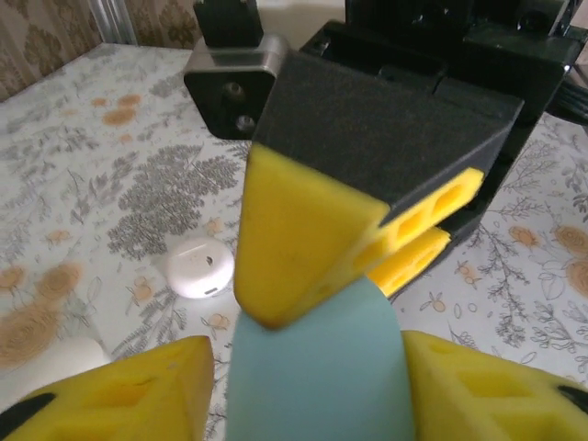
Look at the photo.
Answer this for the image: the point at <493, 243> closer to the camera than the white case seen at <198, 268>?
No.
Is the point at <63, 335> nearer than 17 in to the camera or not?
Yes.
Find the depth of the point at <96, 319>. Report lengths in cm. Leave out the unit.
24.2
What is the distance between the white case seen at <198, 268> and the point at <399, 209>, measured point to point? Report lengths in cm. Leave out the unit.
19.8
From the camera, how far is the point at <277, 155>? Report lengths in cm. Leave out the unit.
7.9
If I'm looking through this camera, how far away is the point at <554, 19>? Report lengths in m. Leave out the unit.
0.081
